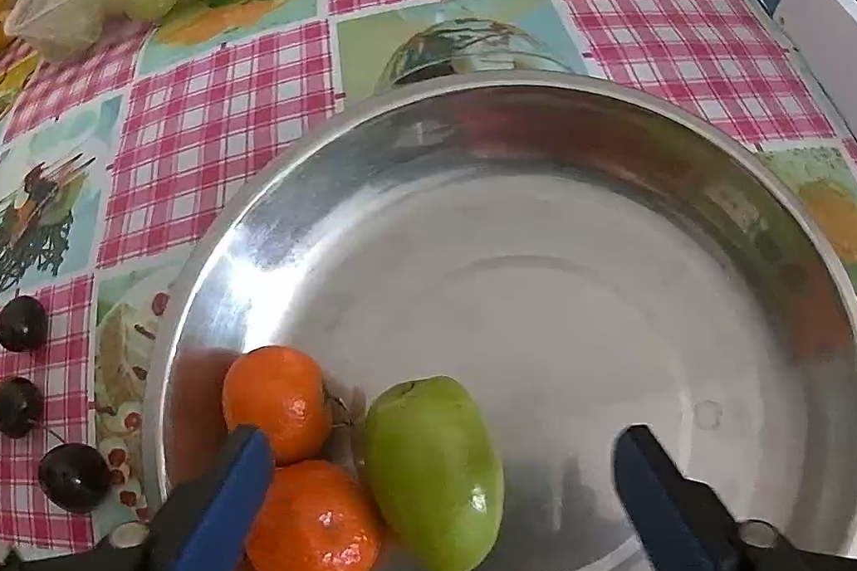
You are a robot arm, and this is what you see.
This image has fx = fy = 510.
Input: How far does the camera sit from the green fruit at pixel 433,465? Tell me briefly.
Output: The green fruit at pixel 433,465 is at a depth of 122 millimetres.
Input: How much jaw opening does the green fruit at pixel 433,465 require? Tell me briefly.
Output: In reality, the green fruit at pixel 433,465 is 33 millimetres wide.
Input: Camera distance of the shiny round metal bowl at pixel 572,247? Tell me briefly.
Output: The shiny round metal bowl at pixel 572,247 appears at a camera distance of 175 millimetres.
